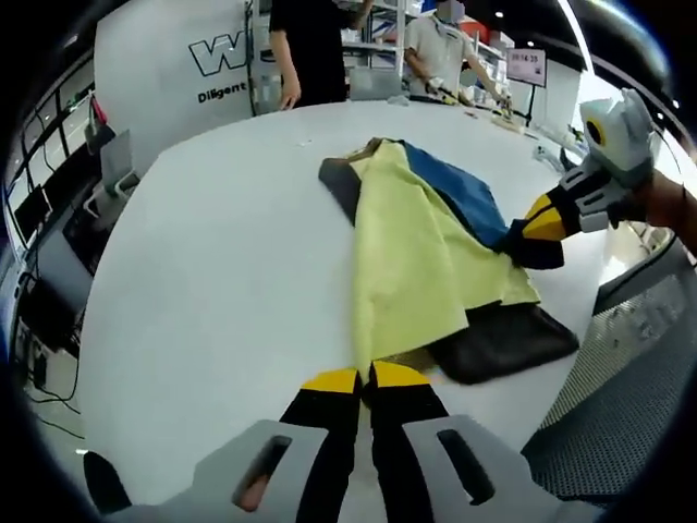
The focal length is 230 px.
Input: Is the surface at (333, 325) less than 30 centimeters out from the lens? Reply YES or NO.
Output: YES
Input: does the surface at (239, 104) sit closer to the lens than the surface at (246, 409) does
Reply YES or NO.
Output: NO
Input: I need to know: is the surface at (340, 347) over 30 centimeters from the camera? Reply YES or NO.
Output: NO
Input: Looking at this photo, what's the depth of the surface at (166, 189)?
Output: 36.0 centimeters
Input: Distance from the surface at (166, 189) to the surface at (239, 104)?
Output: 227.2 centimeters
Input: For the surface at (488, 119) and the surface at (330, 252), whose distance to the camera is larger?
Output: the surface at (488, 119)
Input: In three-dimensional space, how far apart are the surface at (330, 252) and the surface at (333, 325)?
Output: 7.9 centimeters
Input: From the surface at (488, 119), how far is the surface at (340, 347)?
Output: 147.9 centimeters
